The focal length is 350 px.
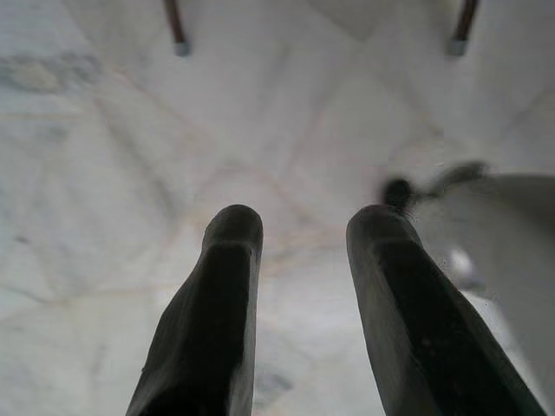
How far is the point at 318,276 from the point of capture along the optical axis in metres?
0.612

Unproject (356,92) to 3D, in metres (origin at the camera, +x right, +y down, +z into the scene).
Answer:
(0.123, -0.183, 0.557)

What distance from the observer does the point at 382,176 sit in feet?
1.864

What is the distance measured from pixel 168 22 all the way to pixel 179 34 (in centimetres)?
5.7

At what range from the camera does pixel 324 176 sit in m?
0.584

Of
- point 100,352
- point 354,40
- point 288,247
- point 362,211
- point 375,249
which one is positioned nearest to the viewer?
point 375,249

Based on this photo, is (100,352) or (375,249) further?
(100,352)

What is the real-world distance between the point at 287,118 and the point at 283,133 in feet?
0.081

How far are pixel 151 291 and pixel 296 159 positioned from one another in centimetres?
36.7

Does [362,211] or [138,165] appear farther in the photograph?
[138,165]

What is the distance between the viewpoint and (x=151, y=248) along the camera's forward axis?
654mm

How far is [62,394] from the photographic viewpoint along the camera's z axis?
780mm

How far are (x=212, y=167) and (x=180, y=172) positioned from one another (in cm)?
5.9

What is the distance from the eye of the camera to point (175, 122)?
2.001 feet

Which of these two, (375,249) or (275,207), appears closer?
(375,249)

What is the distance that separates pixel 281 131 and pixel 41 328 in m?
0.662

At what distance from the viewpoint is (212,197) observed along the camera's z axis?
2.035 ft

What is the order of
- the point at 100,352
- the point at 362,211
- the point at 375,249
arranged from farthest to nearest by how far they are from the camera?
the point at 100,352, the point at 362,211, the point at 375,249

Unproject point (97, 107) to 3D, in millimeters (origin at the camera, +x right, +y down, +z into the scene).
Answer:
(-321, -179, 631)

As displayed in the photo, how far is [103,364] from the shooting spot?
0.740 metres

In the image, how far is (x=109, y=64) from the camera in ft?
2.015

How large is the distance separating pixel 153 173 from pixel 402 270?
24.35 inches

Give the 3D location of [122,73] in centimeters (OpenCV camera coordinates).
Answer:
(-26.8, -23.4, 61.2)
